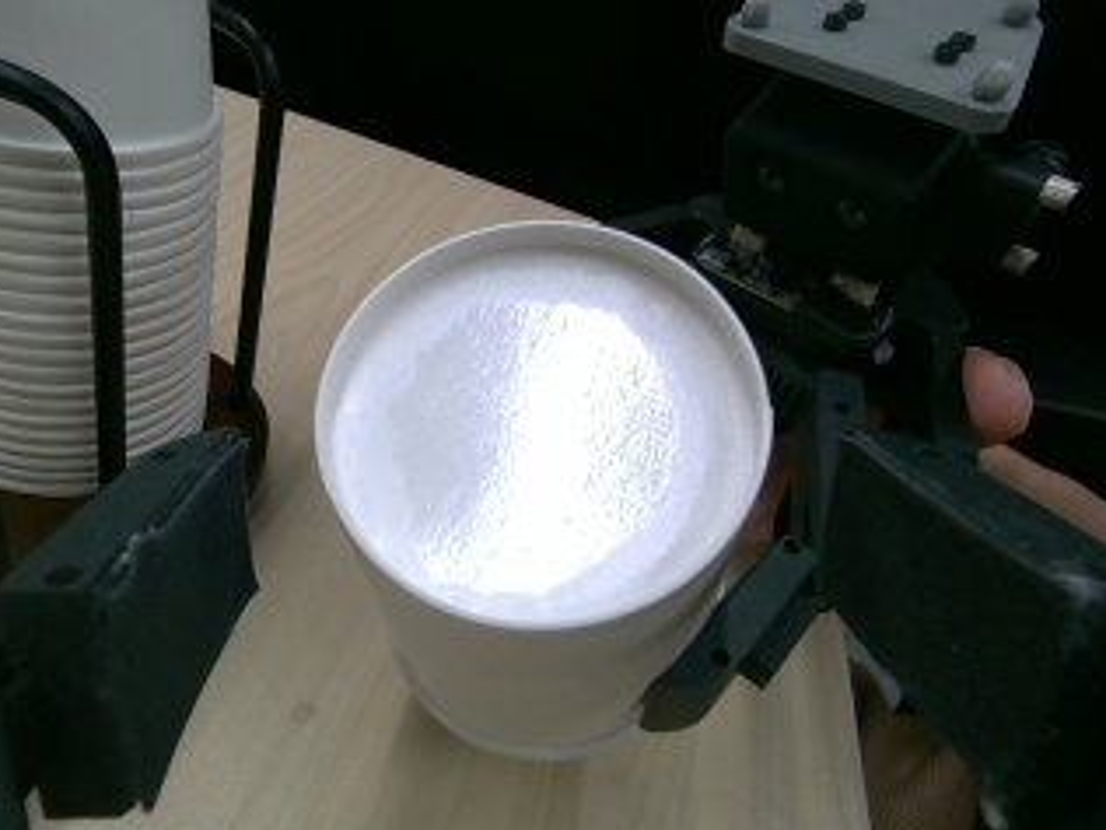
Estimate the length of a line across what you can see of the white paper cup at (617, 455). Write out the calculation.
True span ≈ 5.0 cm
Edge pixels: (361, 561), (765, 394)
Span in pixels = √((765 - 361)² + (561 - 394)²) = 437 px
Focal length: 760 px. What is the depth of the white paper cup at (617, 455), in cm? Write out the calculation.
Depth = focal length · true span / span in pixels = 760 · 5.0 / 437 = 8.7 cm
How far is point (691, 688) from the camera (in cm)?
12.3
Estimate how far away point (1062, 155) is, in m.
0.152
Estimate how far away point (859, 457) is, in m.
0.085
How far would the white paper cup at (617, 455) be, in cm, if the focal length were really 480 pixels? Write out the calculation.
Depth = focal length · true span / span in pixels = 480 · 5.0 / 437 = 5.5 cm
